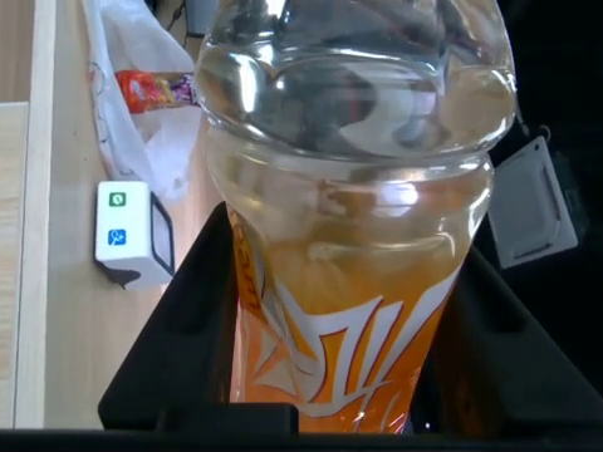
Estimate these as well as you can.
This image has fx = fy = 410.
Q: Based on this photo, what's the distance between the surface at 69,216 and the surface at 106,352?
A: 15.0 centimetres
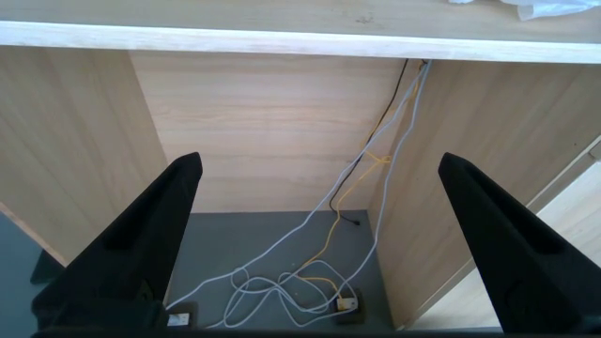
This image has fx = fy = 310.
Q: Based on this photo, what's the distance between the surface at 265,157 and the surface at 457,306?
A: 68.1 centimetres
